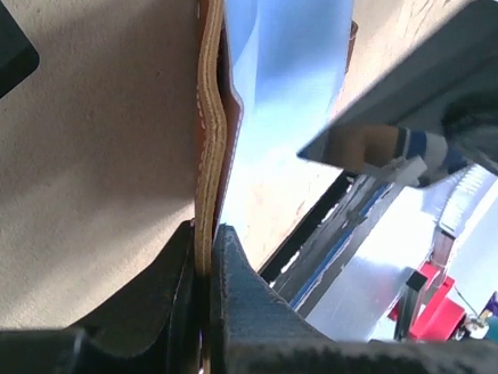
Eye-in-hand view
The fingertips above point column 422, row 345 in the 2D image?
Yes.
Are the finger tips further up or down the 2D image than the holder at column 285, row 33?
Down.
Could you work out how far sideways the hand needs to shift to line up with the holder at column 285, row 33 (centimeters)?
Right 2.5 cm.
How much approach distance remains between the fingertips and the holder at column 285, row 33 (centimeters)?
Approx. 5.9 cm.
